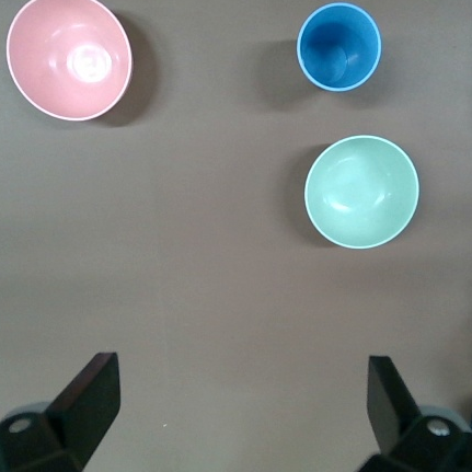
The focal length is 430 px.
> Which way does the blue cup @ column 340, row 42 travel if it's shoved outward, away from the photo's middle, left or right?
right
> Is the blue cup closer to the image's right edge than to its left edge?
yes
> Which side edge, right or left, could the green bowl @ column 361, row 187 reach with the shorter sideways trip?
right
